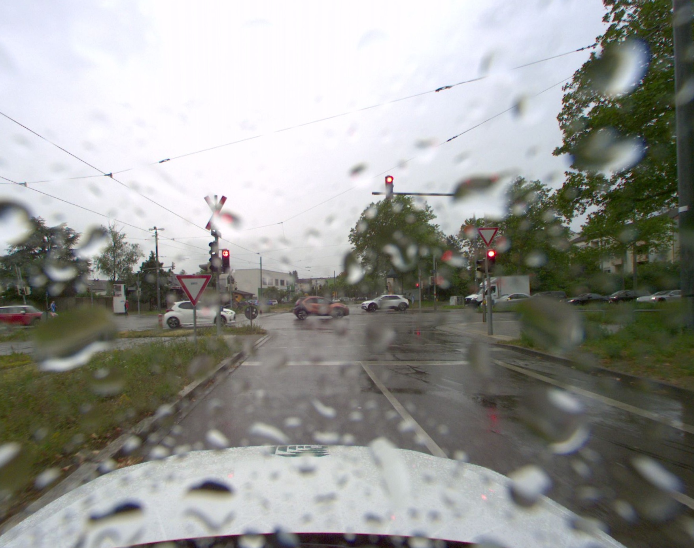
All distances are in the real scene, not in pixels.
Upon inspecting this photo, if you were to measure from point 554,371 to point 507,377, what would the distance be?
1343mm

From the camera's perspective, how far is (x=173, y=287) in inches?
331

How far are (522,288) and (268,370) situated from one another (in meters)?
32.7

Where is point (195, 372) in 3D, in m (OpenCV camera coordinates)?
(-2.83, 1.80, 6.66)

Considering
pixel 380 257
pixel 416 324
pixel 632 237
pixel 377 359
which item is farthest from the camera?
pixel 380 257

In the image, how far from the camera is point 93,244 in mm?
49794

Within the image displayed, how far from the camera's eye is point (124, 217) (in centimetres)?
785

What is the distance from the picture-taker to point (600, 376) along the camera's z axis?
26.3 ft

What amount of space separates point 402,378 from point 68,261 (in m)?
84.4

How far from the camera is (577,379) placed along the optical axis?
7.54 metres

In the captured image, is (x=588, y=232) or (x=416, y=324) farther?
(x=588, y=232)

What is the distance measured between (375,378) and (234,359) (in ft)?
11.4

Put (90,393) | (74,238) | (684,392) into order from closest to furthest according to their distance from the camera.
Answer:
1. (90,393)
2. (684,392)
3. (74,238)

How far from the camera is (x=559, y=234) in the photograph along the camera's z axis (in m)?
45.2

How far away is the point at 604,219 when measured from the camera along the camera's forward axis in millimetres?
21799

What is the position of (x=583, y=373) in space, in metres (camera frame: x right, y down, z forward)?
(4.55, 1.97, 8.20)

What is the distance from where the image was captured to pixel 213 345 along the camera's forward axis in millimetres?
9053

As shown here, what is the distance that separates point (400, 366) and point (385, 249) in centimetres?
4680

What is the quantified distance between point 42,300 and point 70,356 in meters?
46.0

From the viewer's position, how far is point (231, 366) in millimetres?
8241

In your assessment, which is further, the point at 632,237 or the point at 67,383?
the point at 632,237

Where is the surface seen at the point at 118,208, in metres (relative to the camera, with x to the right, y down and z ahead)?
(-4.98, -1.41, 7.78)
